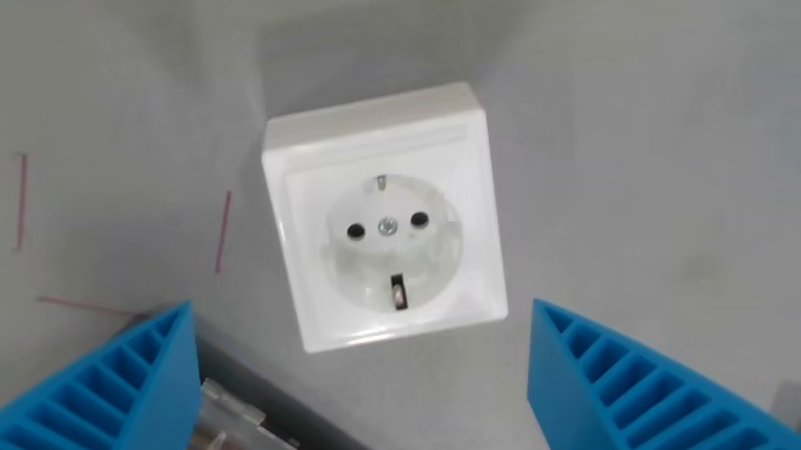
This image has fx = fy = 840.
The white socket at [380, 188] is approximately 6 cm in width.
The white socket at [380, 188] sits 23 cm from the camera.
